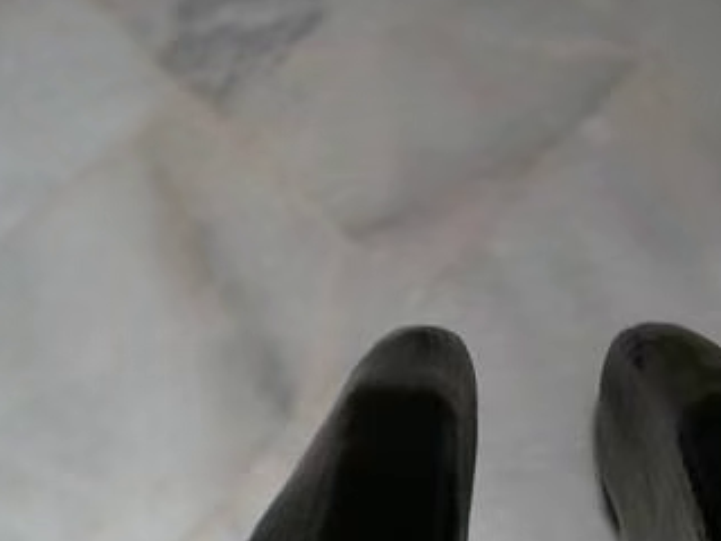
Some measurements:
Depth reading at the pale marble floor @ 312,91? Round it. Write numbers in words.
twenty-nine inches
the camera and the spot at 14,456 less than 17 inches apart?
no
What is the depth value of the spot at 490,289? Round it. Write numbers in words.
twenty-seven inches
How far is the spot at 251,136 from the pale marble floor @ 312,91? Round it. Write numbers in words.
two inches
